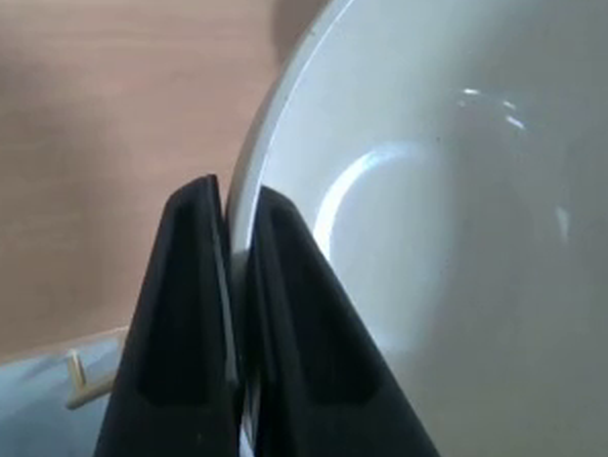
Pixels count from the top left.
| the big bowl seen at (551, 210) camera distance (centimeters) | 17.3 |
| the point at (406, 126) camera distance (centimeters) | 16.3 |
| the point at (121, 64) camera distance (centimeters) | 24.4 |
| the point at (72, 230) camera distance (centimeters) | 20.3 |
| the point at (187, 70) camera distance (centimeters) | 26.3 |
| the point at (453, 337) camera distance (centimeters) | 17.5 |
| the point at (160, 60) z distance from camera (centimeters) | 25.7 |
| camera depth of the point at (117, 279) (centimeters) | 21.0 |
